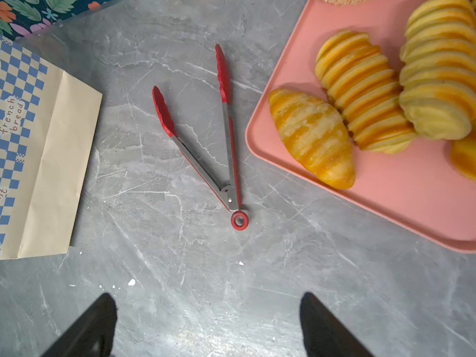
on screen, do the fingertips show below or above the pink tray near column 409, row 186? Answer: below
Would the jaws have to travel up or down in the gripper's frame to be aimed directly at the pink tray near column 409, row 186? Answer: down
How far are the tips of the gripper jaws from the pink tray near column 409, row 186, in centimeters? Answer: approx. 27.3 centimeters
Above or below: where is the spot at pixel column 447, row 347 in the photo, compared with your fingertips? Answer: below
